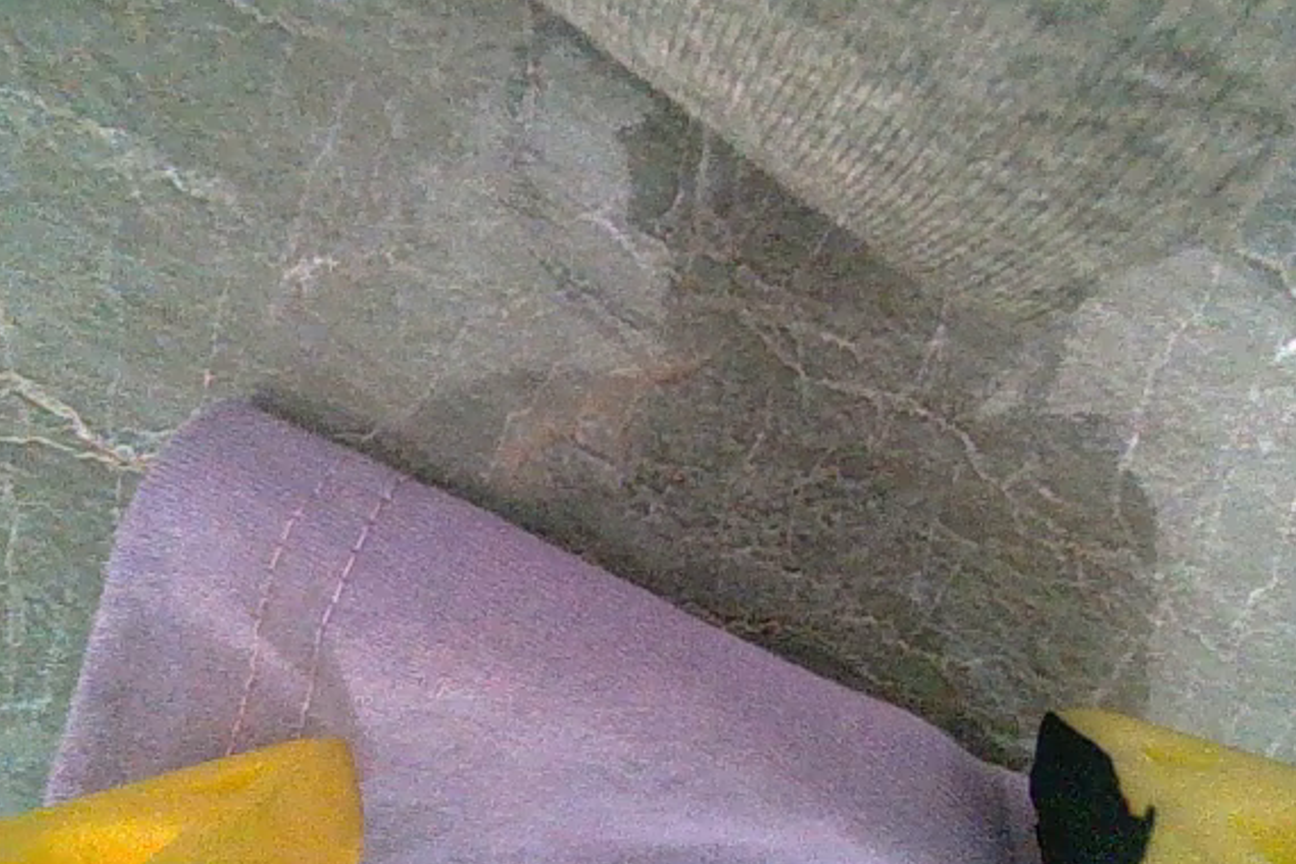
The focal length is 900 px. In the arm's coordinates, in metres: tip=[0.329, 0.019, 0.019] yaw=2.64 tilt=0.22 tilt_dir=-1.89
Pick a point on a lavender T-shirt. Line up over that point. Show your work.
Lavender T-shirt: pixel (578, 746)
Where the gripper would land: (691, 758)
Offset right in the image ≈ -0.012 m
Offset up in the image ≈ 0.003 m
Image right, in the arm's axes = (cos(yaw), sin(yaw)) = (cos(2.64), sin(2.64)) = (-0.877, 0.481)
Image up, in the arm's axes = (-sin(yaw), cos(yaw)) = (-0.481, -0.877)
Move = offset right × image right + offset up × image up = -0.012 × (-0.877, 0.481) + 0.003 × (-0.481, -0.877) = (0.009, -0.008) m
Goal = tip + move = (0.329, 0.019) + (0.009, -0.008) = (0.338, 0.011) m
Length of the move = √(0.009² + (-0.008)²) = 0.012 m
Lined up before the move (within 0.02 m)? 0.012 < 0.02, so yes
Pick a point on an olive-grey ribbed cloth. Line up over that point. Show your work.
Olive-grey ribbed cloth: pixel (987, 62)
Where the gripper would land: (691, 758)
Offset right in the image ≈ 0.017 m
Offset up in the image ≈ 0.063 m
Image right, in the arm's axes = (cos(yaw), sin(yaw)) = (cos(2.64), sin(2.64)) = (-0.877, 0.481)
Image up, in the arm's axes = (-sin(yaw), cos(yaw)) = (-0.481, -0.877)
Move = offset right × image right + offset up × image up = 0.017 × (-0.877, 0.481) + 0.063 × (-0.481, -0.877) = (-0.045, -0.047) m
Goal = tip + move = (0.329, 0.019) + (-0.045, -0.047) = (0.284, -0.028) m
Length of the move = √((-0.045)² + (-0.047)²) = 0.065 m
Lined up before the move (within 0.02 m)? 0.065 ≥ 0.02, so no
